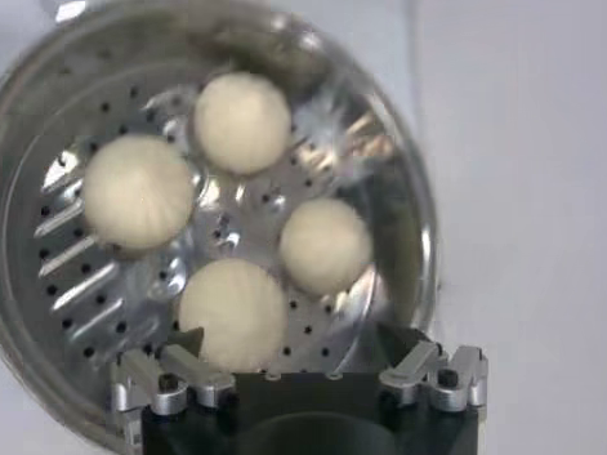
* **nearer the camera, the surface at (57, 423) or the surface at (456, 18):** surface at (57, 423)
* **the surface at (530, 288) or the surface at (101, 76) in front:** surface at (101, 76)
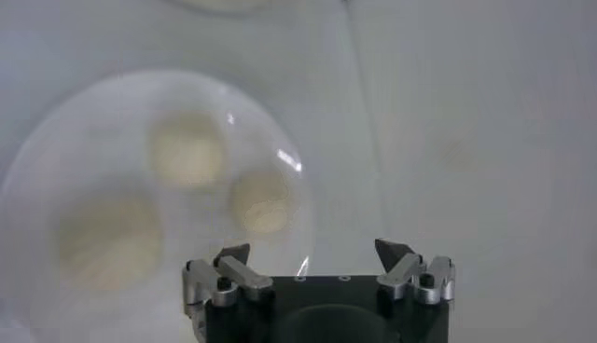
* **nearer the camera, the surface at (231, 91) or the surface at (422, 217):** surface at (231, 91)
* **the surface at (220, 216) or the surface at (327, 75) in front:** surface at (220, 216)
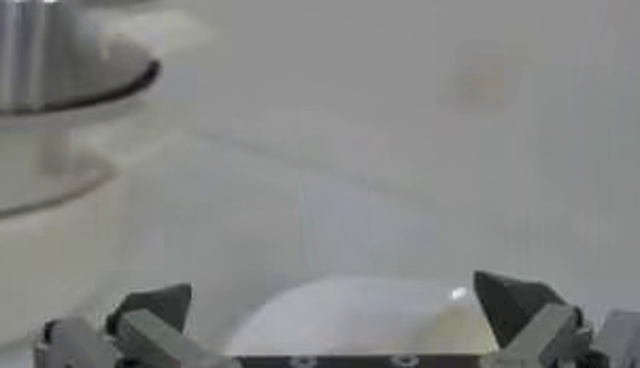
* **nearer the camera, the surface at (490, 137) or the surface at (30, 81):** surface at (30, 81)
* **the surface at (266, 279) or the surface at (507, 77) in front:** surface at (266, 279)
